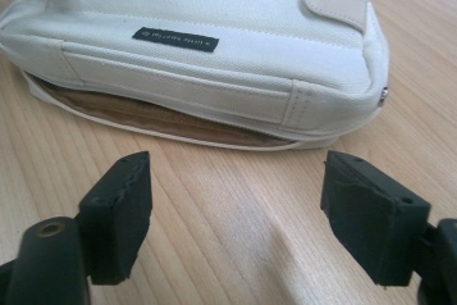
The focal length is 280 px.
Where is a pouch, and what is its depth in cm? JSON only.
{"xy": [199, 71], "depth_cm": 12.8}
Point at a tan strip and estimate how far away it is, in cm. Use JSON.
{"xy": [154, 118], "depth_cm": 16.6}
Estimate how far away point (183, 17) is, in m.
0.148
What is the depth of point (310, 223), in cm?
14.3
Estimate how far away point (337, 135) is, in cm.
14.6
